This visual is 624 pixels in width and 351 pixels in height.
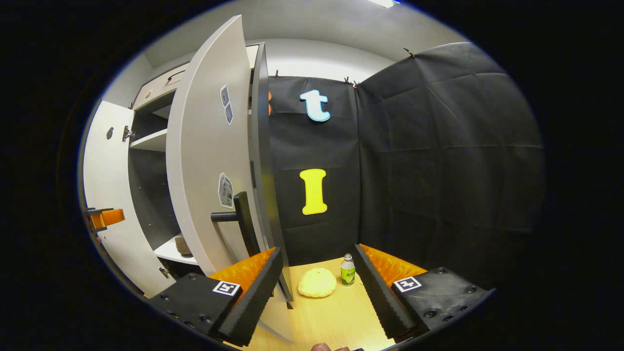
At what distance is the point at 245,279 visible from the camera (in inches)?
3.06

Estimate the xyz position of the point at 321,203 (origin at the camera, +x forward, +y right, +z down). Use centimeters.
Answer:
(103.4, 6.1, 21.3)

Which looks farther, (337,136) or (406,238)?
(337,136)

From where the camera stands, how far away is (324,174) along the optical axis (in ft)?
3.39

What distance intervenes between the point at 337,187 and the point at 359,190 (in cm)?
17.5

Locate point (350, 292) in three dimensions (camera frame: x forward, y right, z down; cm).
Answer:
(49.3, 16.8, 57.9)

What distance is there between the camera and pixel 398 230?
77.9cm

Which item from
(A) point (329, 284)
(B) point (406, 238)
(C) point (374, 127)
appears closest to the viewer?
(A) point (329, 284)

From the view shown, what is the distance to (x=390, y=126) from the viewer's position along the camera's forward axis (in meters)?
0.81

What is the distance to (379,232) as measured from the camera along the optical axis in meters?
0.93

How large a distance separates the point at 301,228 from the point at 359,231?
457mm

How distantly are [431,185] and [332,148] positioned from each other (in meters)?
0.67

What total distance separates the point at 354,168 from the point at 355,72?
1030mm

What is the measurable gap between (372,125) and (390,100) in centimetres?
24.4

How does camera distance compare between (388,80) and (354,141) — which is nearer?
(388,80)

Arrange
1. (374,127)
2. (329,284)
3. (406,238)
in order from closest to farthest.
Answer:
(329,284) → (406,238) → (374,127)

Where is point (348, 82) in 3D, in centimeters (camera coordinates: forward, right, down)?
(109.2, 30.1, -88.6)

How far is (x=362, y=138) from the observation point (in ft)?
3.46

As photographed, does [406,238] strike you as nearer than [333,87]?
Yes

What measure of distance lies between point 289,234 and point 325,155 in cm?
64.6

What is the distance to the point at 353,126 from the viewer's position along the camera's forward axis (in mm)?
1082

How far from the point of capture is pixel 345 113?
1066mm

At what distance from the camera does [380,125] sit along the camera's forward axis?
88.8 cm
